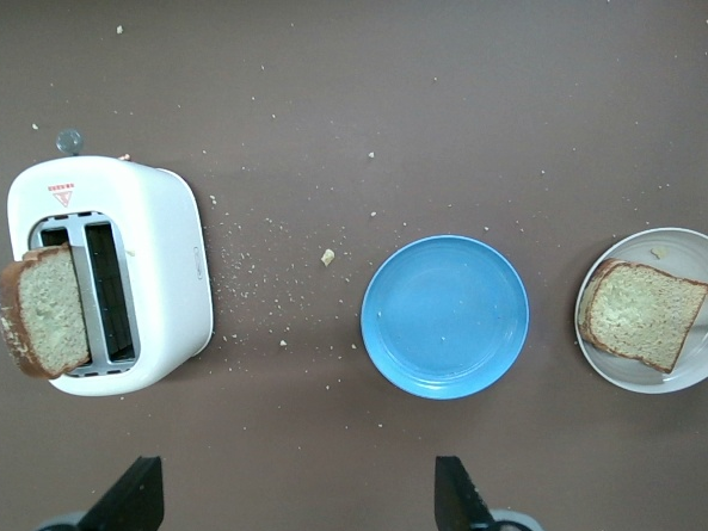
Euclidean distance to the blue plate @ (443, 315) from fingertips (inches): 16.8
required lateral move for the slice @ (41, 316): left
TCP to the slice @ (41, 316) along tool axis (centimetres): 20.9
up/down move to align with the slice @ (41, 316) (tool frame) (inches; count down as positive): -0.9
